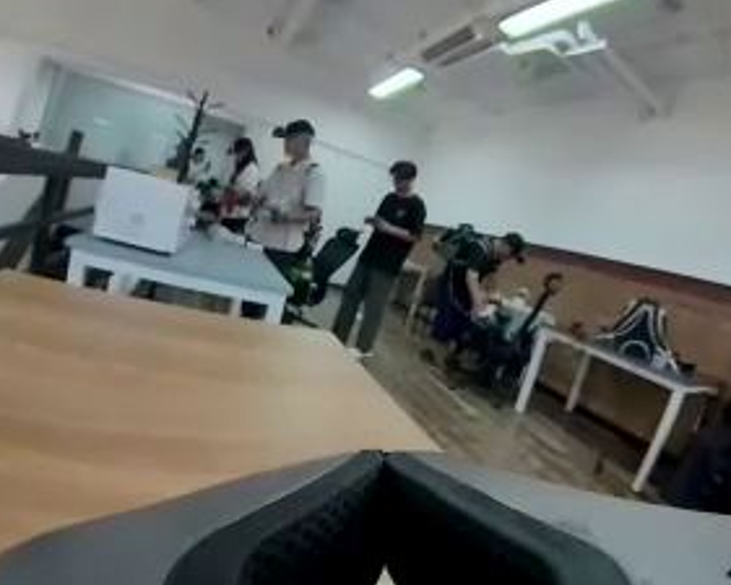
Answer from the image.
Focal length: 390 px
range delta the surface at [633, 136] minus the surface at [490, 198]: -1.64 m
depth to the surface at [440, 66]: 3.36 m
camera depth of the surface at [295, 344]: 0.91 m
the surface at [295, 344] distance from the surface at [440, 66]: 3.46 m
